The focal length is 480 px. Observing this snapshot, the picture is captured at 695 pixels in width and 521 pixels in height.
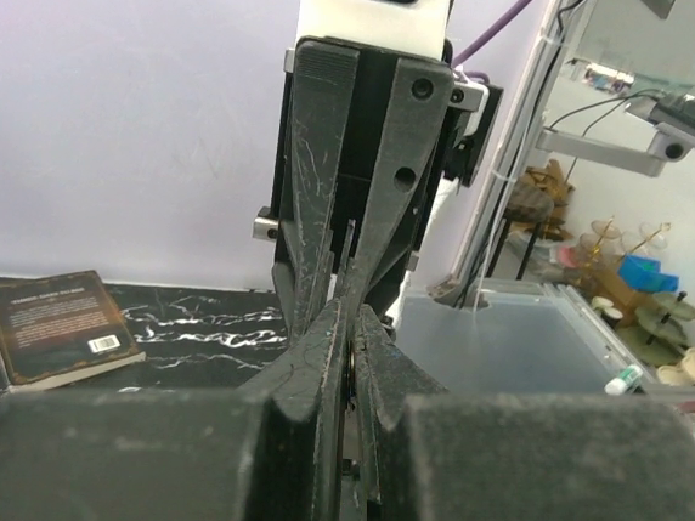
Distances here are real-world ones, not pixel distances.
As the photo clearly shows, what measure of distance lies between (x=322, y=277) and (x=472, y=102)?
9.3 cm

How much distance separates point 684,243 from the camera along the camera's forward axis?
2.17 metres

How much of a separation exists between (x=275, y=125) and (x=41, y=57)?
0.987ft

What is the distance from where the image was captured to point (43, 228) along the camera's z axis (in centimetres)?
71.0

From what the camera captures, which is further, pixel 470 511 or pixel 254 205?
pixel 254 205

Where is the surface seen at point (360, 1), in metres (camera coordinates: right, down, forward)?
(0.005, -0.096, 0.173)

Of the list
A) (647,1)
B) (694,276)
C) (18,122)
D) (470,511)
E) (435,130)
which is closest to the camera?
(470,511)

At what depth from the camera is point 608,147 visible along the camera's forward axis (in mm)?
719

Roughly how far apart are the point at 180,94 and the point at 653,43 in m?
3.03

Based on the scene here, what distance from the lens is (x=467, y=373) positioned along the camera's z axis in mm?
708

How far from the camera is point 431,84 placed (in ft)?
0.56

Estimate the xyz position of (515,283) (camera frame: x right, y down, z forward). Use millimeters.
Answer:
(340, 46, 958)

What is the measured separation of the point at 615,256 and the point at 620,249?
6.0cm

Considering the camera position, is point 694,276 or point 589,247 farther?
point 589,247

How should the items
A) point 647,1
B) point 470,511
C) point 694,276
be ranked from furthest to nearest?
point 694,276, point 647,1, point 470,511

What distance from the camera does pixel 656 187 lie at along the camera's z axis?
7.675 ft

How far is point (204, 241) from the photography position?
29.80 inches

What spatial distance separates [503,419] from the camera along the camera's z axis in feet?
0.11

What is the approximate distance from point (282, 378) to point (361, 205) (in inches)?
4.87

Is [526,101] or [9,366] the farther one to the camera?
[526,101]

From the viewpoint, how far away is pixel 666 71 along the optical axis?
2583mm

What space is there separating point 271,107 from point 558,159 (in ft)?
9.44

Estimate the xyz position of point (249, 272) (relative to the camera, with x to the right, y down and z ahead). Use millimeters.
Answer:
(-162, 20, 795)
